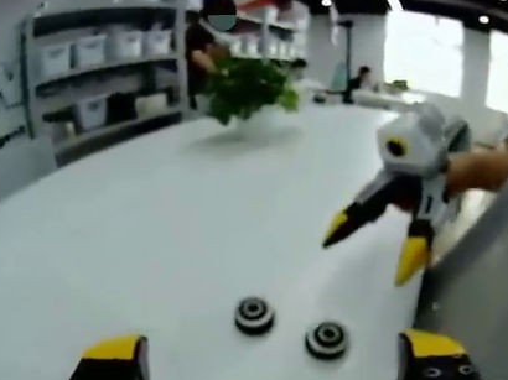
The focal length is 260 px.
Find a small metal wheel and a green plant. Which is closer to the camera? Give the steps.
Small metal wheel: pixel (254, 318), depth ≈ 25.7 cm
Green plant: pixel (247, 84), depth ≈ 74.9 cm
Comparison: 25.7 < 74.9
Answer: small metal wheel
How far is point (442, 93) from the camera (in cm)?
371.8
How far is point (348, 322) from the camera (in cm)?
26.9
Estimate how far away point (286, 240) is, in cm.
40.4
